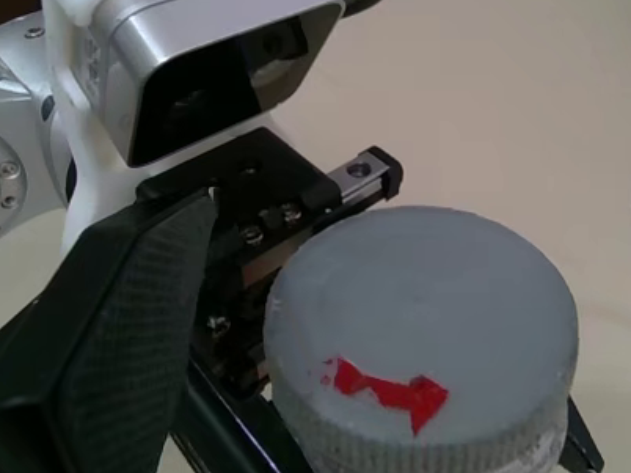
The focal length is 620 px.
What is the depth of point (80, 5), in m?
0.09
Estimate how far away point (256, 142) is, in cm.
15.1
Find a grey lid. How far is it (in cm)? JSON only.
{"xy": [421, 359], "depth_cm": 8.7}
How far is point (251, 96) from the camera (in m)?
0.13
